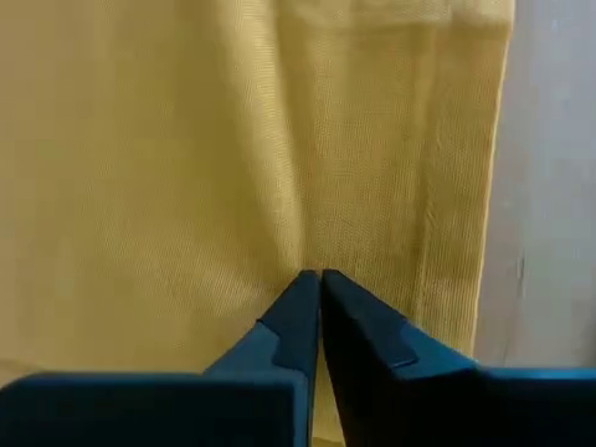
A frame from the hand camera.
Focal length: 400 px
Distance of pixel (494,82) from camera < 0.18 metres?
yes

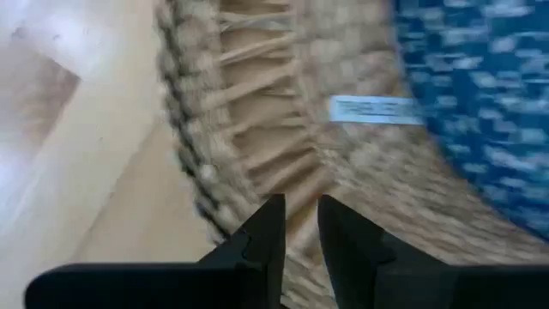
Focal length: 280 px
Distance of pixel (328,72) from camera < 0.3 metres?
yes

